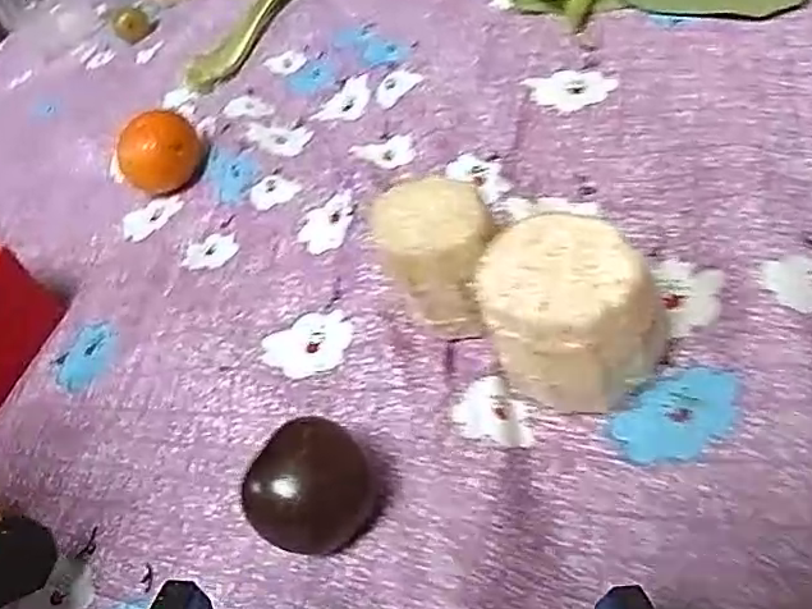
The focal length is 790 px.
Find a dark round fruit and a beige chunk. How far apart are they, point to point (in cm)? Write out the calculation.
Dark round fruit: at (307, 494), depth ~ 15.2 cm
Beige chunk: at (570, 303), depth ~ 14.2 cm
Gap in the image plane ~ 6.1 cm
Depth gap = 15.2 - 14.2 = 1.0 cm
Straight-line distance = sqrt(gap in the image plane**2 + depth gap**2) = sqrt(6.1**2 + 1.0**2) = 6.2 cm
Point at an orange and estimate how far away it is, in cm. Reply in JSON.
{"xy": [157, 154], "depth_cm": 26.5}
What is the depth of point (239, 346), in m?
0.21
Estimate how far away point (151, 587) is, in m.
0.17
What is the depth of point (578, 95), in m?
0.23
